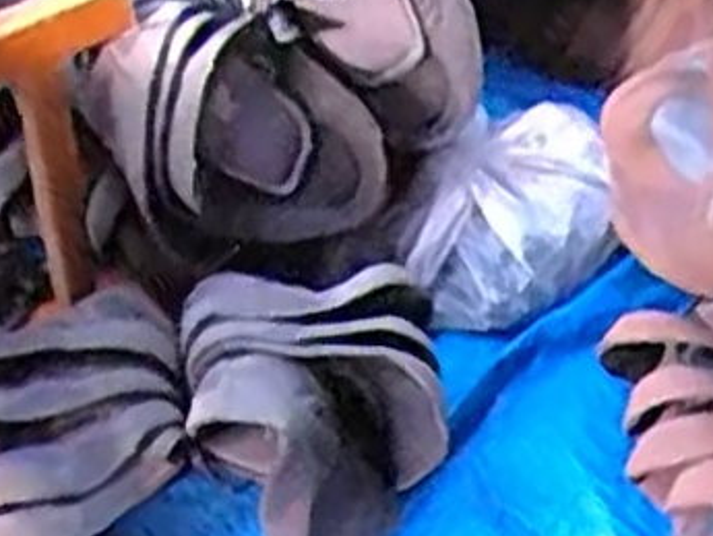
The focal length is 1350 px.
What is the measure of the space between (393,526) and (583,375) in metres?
0.202

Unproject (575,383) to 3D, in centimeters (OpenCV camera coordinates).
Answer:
(16.8, 9.0, 106.1)

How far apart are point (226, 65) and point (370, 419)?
0.319m

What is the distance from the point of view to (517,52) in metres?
1.334

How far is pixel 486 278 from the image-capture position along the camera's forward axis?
1.131 m

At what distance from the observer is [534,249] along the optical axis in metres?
1.140

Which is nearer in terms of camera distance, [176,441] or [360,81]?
[176,441]

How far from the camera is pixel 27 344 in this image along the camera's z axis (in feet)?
3.232

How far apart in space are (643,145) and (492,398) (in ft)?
0.752

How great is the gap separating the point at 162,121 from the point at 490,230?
284 millimetres

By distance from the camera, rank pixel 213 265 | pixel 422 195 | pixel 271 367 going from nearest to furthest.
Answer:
pixel 271 367 → pixel 213 265 → pixel 422 195

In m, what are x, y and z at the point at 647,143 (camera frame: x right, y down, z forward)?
(0.213, -0.091, 1.019)

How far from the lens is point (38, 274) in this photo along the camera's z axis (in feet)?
3.734

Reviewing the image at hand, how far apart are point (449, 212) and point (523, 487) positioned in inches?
9.88

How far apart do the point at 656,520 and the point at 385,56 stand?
1.442 feet

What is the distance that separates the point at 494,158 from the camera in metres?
1.200

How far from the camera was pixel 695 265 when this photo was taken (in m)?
0.981

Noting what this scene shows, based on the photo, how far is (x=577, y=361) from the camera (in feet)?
3.535

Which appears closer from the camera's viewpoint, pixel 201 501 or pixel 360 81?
pixel 201 501

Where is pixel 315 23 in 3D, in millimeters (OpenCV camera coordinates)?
(-34, -200, 1113)

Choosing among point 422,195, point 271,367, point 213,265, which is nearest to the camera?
point 271,367

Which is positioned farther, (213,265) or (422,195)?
(422,195)

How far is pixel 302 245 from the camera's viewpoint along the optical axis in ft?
3.614
